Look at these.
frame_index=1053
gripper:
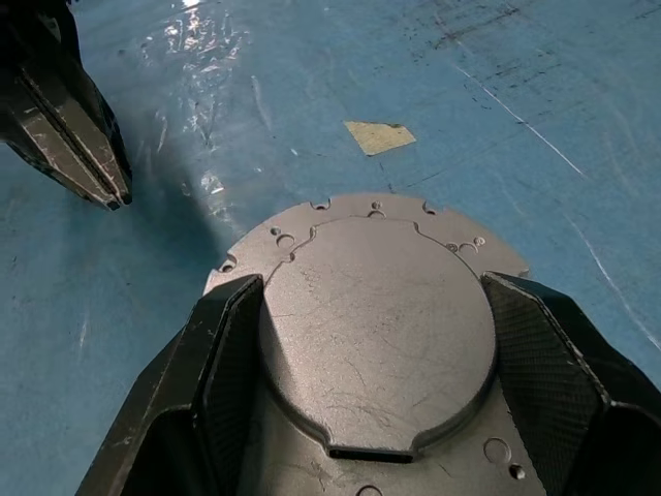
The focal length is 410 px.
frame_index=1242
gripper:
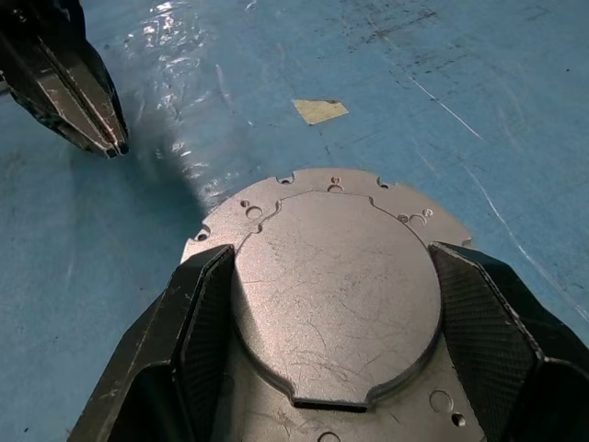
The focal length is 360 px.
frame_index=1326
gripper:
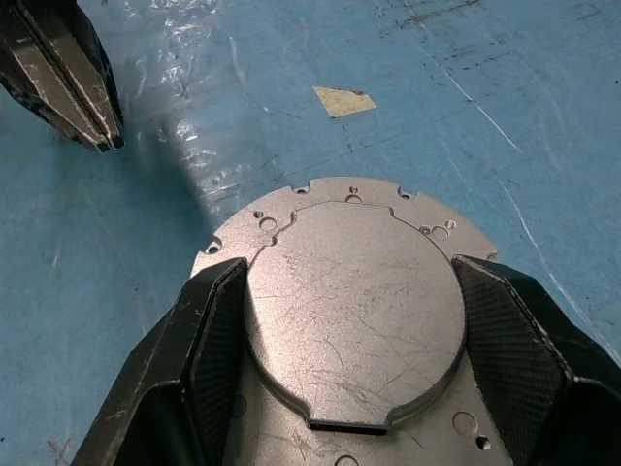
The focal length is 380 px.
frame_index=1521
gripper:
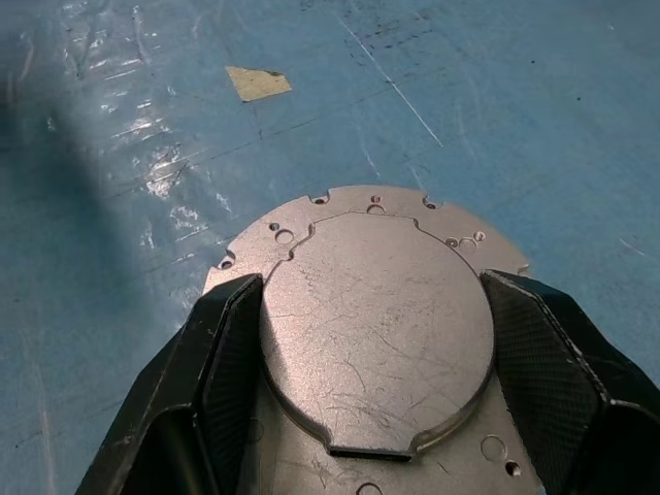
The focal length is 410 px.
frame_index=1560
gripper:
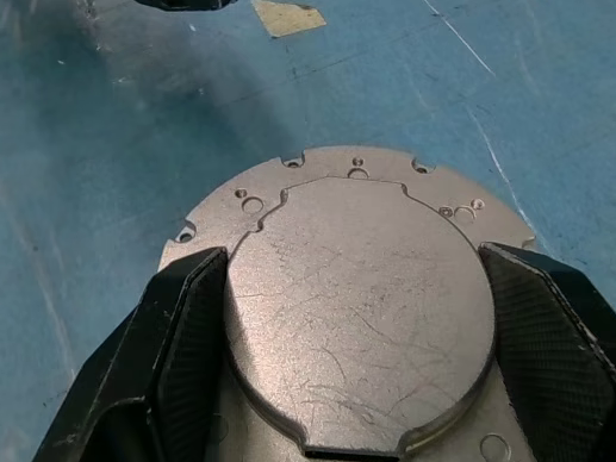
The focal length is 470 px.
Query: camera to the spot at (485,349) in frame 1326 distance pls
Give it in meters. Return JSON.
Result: {"value_m": 0.083}
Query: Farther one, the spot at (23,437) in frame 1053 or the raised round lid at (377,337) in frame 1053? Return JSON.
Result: {"value": "spot at (23,437) in frame 1053"}
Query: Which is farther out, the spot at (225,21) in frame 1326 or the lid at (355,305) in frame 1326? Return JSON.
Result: {"value": "spot at (225,21) in frame 1326"}
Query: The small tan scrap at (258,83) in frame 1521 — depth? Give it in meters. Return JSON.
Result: {"value_m": 0.197}
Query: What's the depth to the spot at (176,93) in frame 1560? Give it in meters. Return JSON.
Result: {"value_m": 0.182}
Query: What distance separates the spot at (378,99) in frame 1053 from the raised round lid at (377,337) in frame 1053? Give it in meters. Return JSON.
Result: {"value_m": 0.156}
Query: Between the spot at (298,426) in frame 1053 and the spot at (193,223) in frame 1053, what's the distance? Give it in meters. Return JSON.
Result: {"value_m": 0.126}
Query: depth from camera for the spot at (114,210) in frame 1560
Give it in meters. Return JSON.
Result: {"value_m": 0.157}
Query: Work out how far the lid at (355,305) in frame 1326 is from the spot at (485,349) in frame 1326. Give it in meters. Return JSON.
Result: {"value_m": 0.030}
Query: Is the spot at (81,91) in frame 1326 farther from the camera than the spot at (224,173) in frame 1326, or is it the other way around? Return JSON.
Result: {"value": "spot at (224,173) in frame 1326"}
